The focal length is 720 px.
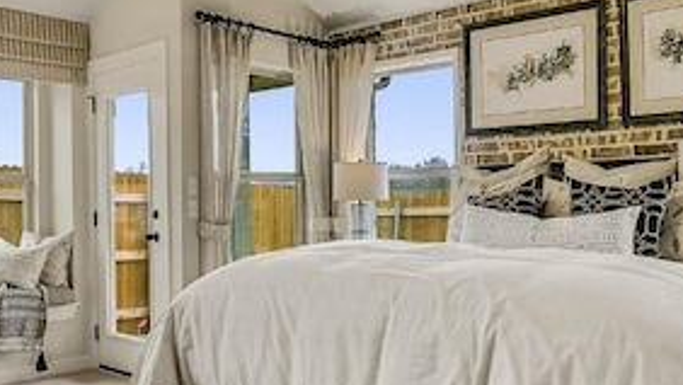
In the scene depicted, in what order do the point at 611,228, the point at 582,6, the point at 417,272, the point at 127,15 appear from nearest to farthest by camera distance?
the point at 417,272
the point at 611,228
the point at 582,6
the point at 127,15

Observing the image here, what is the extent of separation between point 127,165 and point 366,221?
1.62 metres

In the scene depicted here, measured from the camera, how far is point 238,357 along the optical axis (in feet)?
7.86

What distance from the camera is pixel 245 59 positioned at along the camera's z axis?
181 inches

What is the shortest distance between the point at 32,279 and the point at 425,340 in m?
3.44

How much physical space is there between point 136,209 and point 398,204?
1.75 meters

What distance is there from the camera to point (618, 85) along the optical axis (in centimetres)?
384

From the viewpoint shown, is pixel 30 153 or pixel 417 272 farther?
pixel 30 153

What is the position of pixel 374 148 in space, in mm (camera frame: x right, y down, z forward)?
(241, -309, 5135)

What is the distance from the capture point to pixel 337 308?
2134 mm

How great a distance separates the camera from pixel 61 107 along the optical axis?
505cm

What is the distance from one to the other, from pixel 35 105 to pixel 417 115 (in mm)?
2621

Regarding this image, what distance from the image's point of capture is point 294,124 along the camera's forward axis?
16.9 ft

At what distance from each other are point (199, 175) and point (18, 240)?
1.49 m

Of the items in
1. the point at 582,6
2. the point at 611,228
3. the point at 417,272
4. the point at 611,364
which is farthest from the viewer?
the point at 582,6

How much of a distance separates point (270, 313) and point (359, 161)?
2.73 m

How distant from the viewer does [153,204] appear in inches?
180

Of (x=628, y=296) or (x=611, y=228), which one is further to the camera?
(x=611, y=228)

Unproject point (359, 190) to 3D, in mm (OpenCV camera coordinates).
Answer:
(121, -13, 4513)

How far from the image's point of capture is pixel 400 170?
499 centimetres

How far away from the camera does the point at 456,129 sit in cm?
463

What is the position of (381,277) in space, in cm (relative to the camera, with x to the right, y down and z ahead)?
(12, 25, 210)

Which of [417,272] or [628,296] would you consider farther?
[417,272]
